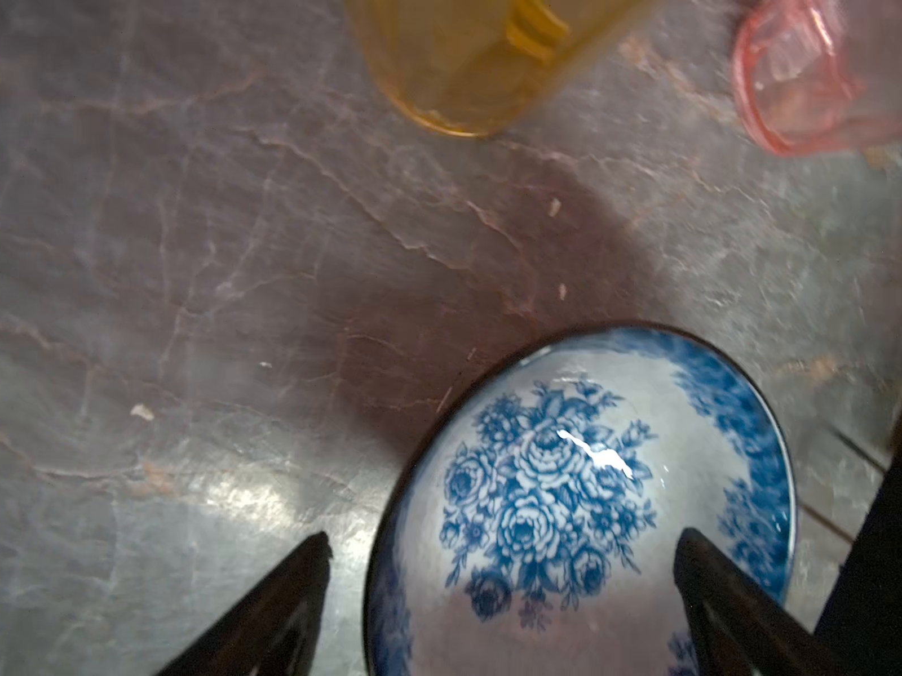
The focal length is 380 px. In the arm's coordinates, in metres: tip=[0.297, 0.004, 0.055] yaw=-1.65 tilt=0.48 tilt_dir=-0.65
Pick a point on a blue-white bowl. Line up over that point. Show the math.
Blue-white bowl: pixel (551, 497)
Going straight down, the gripper lands at: (470, 491)
Error right in the image ≈ 0.033 m
Error up in the image ≈ -0.009 m
Image right, in the arm's axes = (cos(yaw), sin(yaw)) = (cos(-1.65), sin(-1.65)) = (-0.079, -0.997)
Image up, in the arm's axes = (-sin(yaw), cos(yaw)) = (0.997, -0.079)
Move = error right × image right + error up × image up = 0.033 × (-0.079, -0.997) + (-0.009) × (0.997, -0.079) = (-0.012, -0.032) m
Target = tip + move = (0.297, 0.004) + (-0.012, -0.032) = (0.285, -0.028) m
Length of the move = √((-0.012)² + (-0.032)²) = 0.034 m
Lined up to begin with (within 0.02 m)? 0.034 ≥ 0.02, so no
